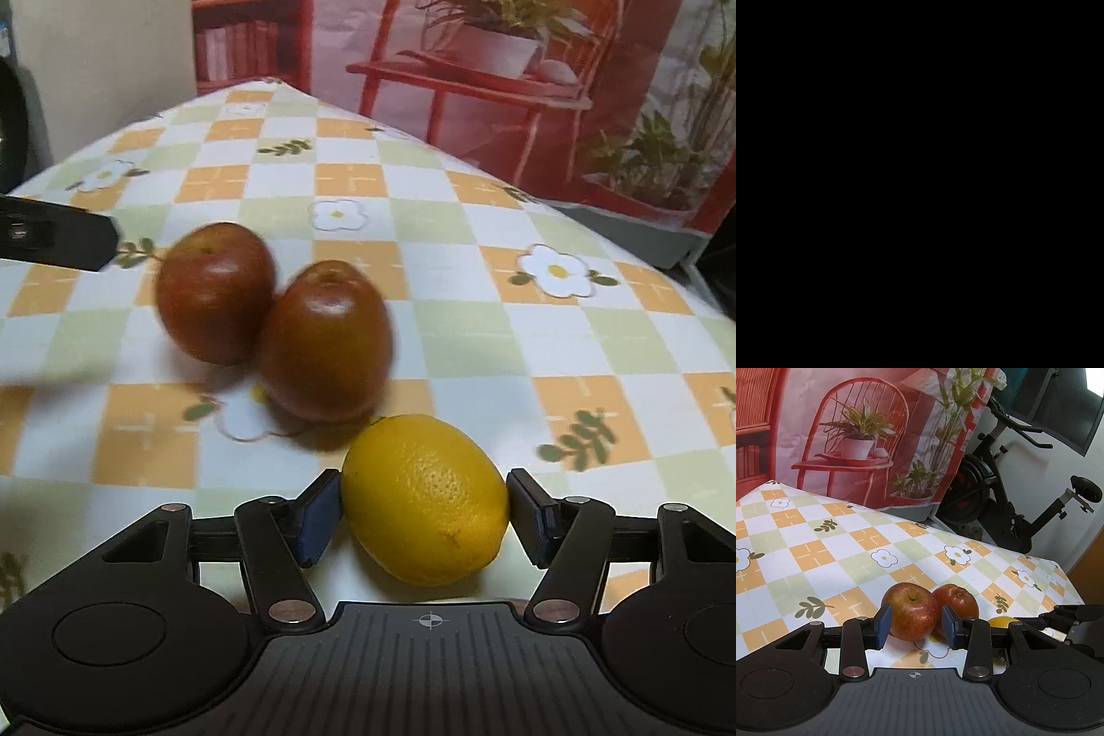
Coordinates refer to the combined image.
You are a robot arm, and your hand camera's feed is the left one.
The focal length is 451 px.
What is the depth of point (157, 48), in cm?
69.8
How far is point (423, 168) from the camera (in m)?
0.354
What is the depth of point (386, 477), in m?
0.123
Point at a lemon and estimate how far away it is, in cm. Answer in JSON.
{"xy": [425, 496], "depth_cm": 11.9}
